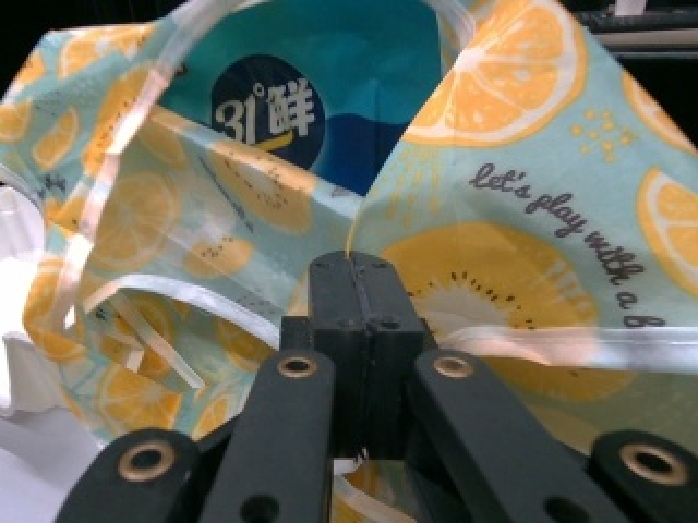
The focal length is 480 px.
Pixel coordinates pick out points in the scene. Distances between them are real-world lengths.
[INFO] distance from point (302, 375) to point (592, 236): 6 centimetres
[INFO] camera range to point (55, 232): 19 centimetres
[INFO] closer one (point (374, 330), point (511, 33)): point (374, 330)
